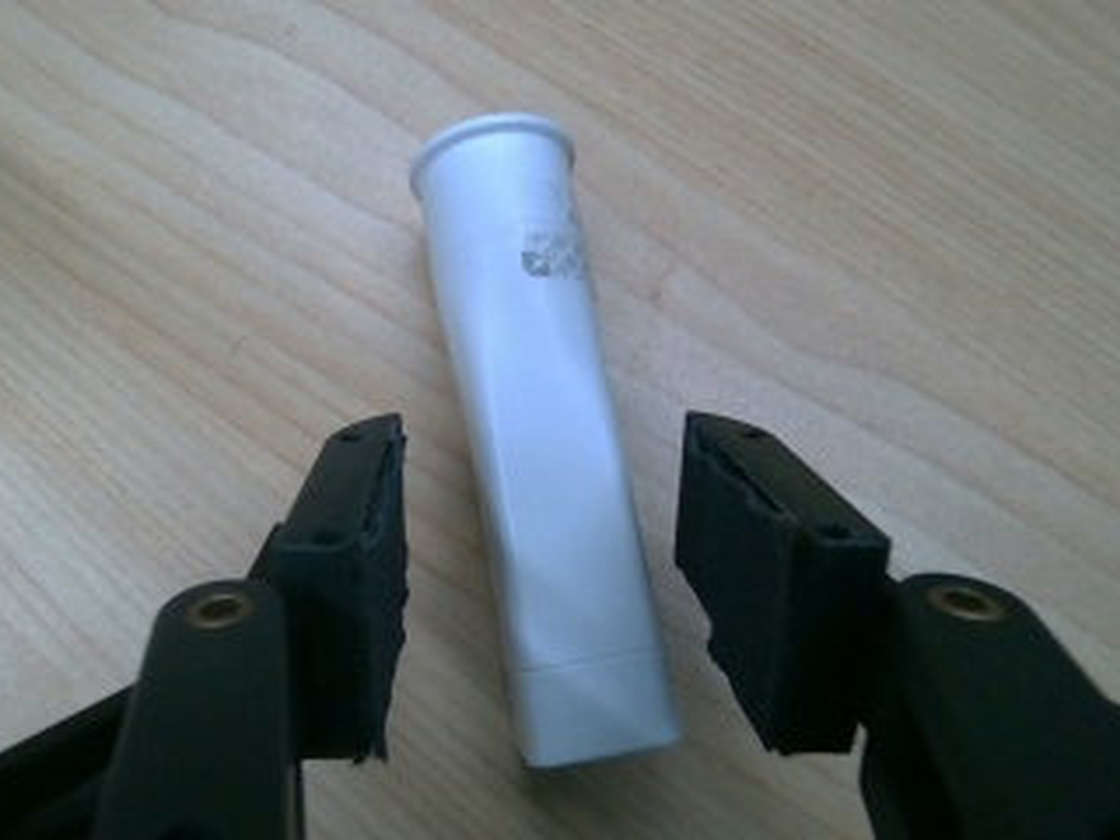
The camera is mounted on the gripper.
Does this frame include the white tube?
Yes
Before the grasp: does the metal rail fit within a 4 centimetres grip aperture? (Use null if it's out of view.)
null
